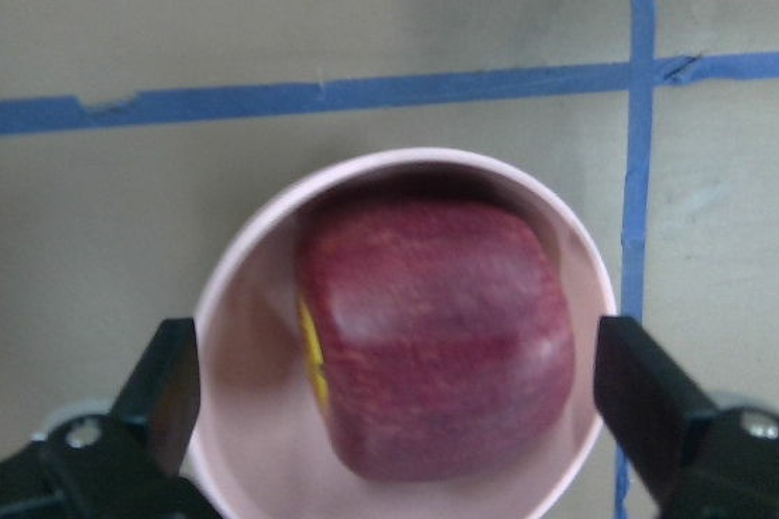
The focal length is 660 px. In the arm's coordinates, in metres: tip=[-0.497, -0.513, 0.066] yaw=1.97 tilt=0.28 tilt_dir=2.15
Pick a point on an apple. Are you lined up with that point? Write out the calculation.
Apple: pixel (435, 308)
Where the gripper would land: (394, 338)
Error right in the picture ~ 0.008 m
Error up in the picture ~ 0.009 m
Picture right, in the arm's axes = (cos(yaw), sin(yaw)) = (cos(1.97), sin(1.97)) = (-0.389, 0.921)
Picture up, in the arm's axes = (-sin(yaw), cos(yaw)) = (-0.921, -0.389)
Move = error right * picture right + error up * picture up = 0.008 * (-0.389, 0.921) + 0.009 * (-0.921, -0.389) = (-0.011, 0.004) m
New position = tip + move = (-0.497, -0.513) + (-0.011, 0.004) = (-0.508, -0.509) m
Length of the move = sqrt((-0.011)**2 + 0.004**2) = 0.012 m
Lined up (within 0.02 m)? 0.012 < 0.02, so yes
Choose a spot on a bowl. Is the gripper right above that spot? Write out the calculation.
Bowl: pixel (281, 466)
Where the gripper would land: (394, 338)
Error right in the picture ~ -0.022 m
Error up in the picture ~ -0.057 m
Picture right, in the arm's axes = (cos(yaw), sin(yaw)) = (cos(1.97), sin(1.97)) = (-0.389, 0.921)
Picture up, in the arm's axes = (-sin(yaw), cos(yaw)) = (-0.921, -0.389)
Move = error right * picture right + error up * picture up = -0.022 * (-0.389, 0.921) + (-0.057) * (-0.921, -0.389) = (0.061, 0.002) m
New position = tip + move = (-0.497, -0.513) + (0.061, 0.002) = (-0.436, -0.511) m
Length of the move = sqrt(0.061**2 + 0.002**2) = 0.061 m
Lined up (within 0.02 m)? 0.061 >= 0.02, so no
